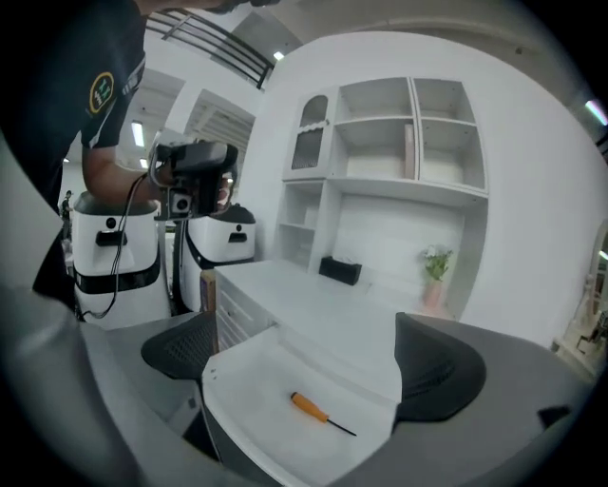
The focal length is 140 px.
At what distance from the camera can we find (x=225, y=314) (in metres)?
0.574

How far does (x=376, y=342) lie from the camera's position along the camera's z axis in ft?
1.003

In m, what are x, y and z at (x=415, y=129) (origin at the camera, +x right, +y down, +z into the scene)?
(0.482, -0.490, 0.422)

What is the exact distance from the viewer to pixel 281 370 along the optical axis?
0.973 feet

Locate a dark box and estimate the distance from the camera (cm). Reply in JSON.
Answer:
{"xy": [341, 270], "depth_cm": 70.0}

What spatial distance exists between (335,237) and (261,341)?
70.9cm

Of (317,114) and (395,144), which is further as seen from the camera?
(317,114)

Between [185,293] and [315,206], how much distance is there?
3.857 ft

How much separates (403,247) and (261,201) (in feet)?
3.905

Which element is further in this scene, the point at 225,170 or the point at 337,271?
the point at 337,271

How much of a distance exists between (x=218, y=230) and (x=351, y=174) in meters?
0.952

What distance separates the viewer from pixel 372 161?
30.27 inches

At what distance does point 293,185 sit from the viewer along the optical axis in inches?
33.02

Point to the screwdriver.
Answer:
[312, 407]

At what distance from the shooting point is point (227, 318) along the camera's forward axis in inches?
22.28

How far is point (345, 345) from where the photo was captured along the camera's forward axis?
29.2cm

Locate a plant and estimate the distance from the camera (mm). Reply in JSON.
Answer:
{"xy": [434, 262], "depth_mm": 503}

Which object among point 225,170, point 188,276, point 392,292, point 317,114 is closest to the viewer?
point 225,170

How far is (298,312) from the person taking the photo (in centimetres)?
40.3

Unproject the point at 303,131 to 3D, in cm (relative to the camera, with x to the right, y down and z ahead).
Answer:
(0.1, -68.0, 74.1)

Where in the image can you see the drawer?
(237,379)
